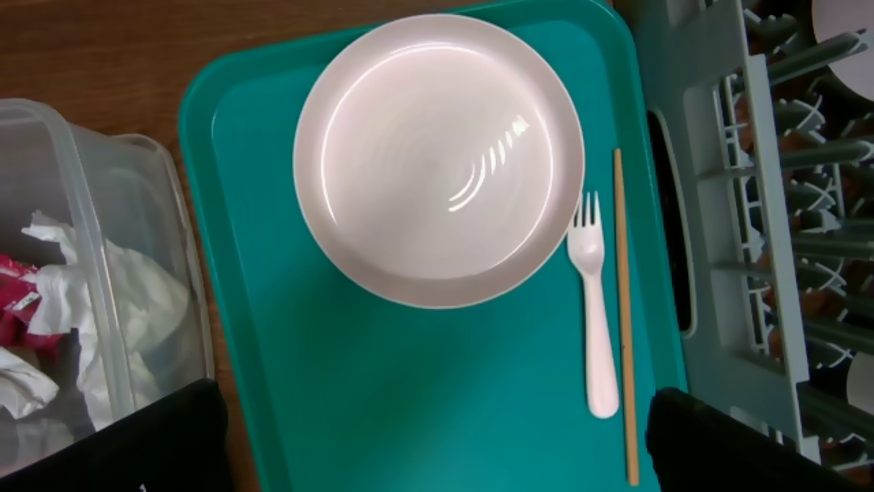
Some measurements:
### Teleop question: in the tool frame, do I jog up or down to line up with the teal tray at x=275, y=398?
Down

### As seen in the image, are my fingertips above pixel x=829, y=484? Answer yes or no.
Yes

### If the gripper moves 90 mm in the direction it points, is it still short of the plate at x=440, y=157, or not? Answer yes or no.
Yes

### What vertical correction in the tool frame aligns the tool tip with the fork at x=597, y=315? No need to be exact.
10 cm down

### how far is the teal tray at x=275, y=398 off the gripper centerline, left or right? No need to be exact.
12 cm to the left

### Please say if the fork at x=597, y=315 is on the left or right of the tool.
Right

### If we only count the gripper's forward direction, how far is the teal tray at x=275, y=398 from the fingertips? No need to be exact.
16 cm

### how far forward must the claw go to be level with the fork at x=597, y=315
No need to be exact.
18 cm

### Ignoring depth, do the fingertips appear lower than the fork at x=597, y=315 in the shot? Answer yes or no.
Yes

